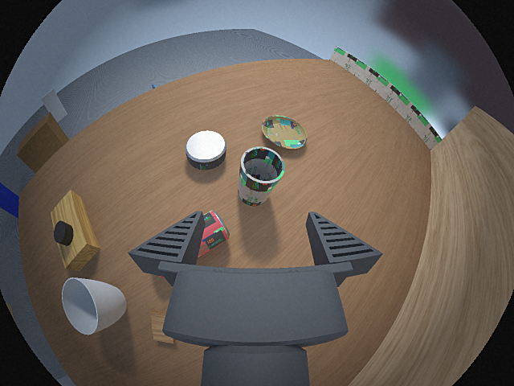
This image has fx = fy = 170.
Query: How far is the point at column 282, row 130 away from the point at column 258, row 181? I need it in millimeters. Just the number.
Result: 245
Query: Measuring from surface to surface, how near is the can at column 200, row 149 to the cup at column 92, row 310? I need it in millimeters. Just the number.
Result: 274
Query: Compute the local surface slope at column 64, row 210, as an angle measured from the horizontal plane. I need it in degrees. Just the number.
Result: 0
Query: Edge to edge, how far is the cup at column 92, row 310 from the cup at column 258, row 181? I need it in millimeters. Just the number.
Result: 276
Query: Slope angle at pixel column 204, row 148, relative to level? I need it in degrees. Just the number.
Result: 0
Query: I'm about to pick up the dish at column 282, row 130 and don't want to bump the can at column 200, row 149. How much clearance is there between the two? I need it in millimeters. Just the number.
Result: 97
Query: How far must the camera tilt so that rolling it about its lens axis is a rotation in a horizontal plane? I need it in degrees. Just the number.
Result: 28
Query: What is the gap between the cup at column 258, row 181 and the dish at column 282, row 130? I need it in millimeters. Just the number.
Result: 93
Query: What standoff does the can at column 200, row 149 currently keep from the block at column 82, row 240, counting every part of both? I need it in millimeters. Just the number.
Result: 257
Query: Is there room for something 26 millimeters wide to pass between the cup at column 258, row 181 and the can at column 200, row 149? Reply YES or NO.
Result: YES
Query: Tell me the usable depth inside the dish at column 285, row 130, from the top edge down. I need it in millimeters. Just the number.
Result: 14
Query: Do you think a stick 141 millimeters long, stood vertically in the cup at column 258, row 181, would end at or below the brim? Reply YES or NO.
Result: NO
